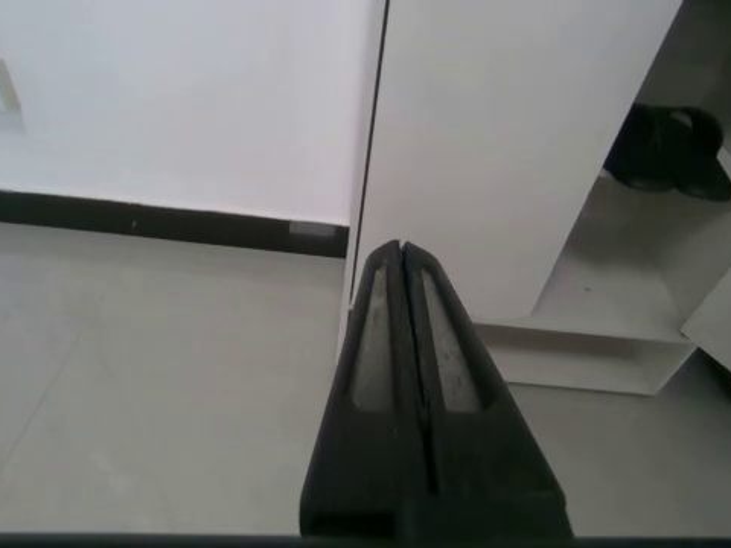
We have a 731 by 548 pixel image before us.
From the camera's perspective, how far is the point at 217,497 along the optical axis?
0.64 meters

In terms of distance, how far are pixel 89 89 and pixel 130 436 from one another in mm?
553

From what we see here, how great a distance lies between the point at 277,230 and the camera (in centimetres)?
94.8

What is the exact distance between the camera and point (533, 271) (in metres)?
0.66

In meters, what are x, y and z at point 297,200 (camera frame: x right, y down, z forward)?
(-0.127, -0.136, 0.921)

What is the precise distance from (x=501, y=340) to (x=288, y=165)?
480mm

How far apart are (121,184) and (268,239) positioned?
28.5cm

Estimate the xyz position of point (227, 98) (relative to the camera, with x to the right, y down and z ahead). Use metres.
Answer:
(-0.225, -0.285, 0.804)

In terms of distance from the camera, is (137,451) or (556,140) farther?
(137,451)

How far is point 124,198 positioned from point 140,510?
0.56m

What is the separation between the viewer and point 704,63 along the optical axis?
735 mm

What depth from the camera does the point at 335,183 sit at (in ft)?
2.94

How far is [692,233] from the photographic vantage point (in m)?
0.75

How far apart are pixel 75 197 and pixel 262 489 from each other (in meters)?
0.64

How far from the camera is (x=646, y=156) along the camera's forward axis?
61.4cm

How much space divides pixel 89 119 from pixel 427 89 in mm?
627

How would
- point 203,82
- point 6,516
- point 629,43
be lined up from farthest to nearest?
1. point 203,82
2. point 6,516
3. point 629,43

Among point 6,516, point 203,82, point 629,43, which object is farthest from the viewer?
point 203,82

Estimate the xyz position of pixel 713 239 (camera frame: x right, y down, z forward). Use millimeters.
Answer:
(493, -48, 705)

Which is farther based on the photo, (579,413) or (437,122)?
(579,413)

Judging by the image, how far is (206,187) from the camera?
2.980 feet

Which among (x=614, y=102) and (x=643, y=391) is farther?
(x=643, y=391)

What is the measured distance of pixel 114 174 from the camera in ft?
2.93
